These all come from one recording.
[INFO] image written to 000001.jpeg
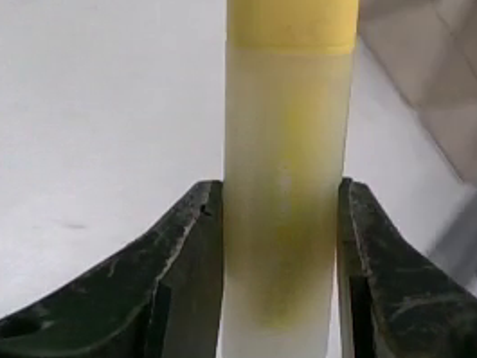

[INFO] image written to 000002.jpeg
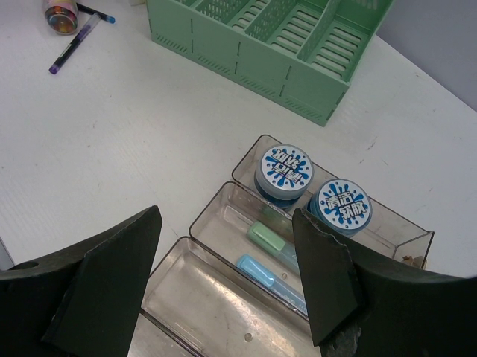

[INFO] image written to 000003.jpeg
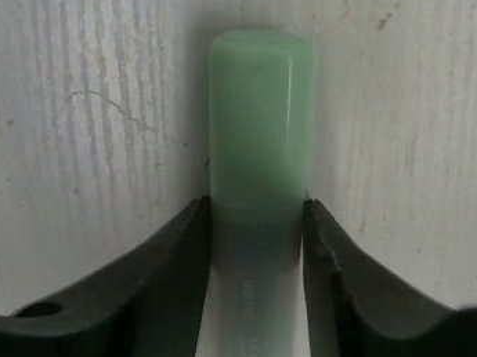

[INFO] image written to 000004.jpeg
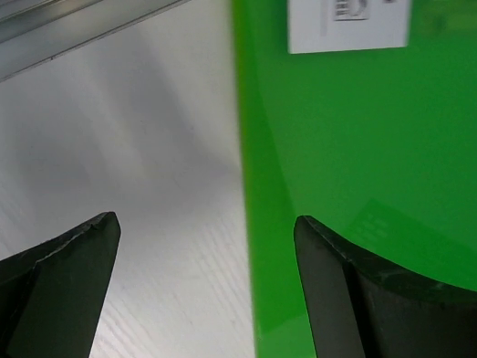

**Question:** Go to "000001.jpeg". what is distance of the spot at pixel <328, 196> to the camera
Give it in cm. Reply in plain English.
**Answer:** Looks like 13.8 centimeters.

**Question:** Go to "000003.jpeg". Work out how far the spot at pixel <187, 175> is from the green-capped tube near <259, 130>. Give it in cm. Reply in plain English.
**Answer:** The distance is about 3.0 centimeters.

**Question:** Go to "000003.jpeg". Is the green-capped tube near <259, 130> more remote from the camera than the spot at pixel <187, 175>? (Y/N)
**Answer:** N

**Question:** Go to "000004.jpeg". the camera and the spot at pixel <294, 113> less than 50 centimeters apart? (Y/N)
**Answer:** Y

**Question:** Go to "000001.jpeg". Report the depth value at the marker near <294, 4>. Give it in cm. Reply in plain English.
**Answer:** Roughly 11.9 centimeters from the viewpoint.

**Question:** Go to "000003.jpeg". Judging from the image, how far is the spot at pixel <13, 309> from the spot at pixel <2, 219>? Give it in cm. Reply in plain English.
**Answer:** They're about 2.9 centimeters apart.

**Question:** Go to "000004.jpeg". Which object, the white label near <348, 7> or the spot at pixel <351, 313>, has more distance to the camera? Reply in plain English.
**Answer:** The more distant is the white label near <348, 7>.

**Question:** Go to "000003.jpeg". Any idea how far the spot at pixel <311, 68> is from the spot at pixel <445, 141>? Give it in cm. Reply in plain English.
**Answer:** I get 4.5 centimeters.

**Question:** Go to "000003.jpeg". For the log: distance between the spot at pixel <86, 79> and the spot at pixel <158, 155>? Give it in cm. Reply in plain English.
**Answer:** That's roughly 2.6 centimeters.

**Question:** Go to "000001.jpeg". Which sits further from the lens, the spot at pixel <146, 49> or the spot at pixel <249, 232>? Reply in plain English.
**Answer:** The spot at pixel <146, 49> is further.

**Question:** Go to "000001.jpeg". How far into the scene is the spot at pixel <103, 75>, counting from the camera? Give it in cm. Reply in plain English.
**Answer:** Its depth is about 31.8 centimeters.

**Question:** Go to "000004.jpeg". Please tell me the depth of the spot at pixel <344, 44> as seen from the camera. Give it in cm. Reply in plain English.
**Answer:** That's 18.1 centimeters.

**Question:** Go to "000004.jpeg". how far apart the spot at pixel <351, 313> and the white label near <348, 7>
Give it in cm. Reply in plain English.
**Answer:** They're about 15.1 centimeters apart.

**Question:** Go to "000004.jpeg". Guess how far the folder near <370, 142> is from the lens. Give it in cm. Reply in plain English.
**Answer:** 21.0 centimeters.

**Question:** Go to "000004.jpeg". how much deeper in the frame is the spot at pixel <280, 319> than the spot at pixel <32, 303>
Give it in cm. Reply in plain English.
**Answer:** 13.0 centimeters farther.

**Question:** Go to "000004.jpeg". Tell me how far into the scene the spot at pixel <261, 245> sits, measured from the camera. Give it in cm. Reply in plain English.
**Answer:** 19.7 centimeters, roughly.

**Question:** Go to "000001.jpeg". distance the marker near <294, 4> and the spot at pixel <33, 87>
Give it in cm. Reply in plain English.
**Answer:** Somewhere around 20.1 centimeters.

